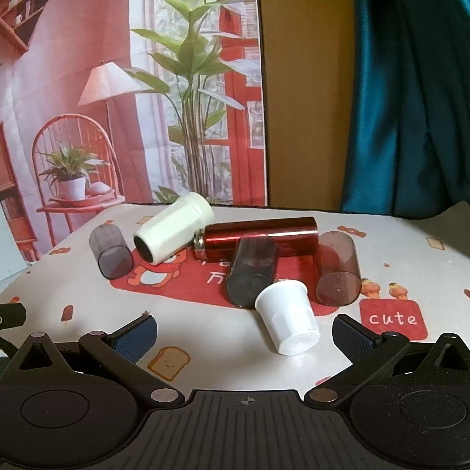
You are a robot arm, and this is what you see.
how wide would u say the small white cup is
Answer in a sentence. The estimated width of the small white cup is 2.2 in.
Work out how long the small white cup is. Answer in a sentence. The longest side of the small white cup is approximately 3.4 in.
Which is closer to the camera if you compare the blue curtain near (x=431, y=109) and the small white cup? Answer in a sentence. In the comparison between the blue curtain and the small white cup, the closer to the camera is the small white cup.
